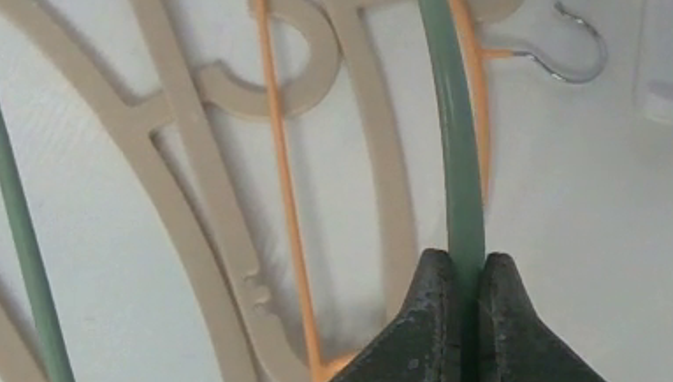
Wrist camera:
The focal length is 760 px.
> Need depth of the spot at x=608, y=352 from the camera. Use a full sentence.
The range from the camera to the spot at x=608, y=352 is 37.9 centimetres.
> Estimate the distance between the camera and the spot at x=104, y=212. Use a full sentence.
The depth at the spot at x=104, y=212 is 40.8 centimetres.
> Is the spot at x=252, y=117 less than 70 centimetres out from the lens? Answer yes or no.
yes
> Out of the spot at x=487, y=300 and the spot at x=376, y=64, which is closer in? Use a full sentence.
Of the spot at x=487, y=300 and the spot at x=376, y=64, the lower depth value goes to the spot at x=487, y=300.
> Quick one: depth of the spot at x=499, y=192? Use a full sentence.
The spot at x=499, y=192 appears at a camera distance of 40.7 centimetres.
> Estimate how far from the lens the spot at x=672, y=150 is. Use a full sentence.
The camera's distance to the spot at x=672, y=150 comes out to 41.3 centimetres.
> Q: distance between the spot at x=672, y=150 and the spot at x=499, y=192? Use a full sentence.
The direct distance between the spot at x=672, y=150 and the spot at x=499, y=192 works out to 10.7 centimetres.
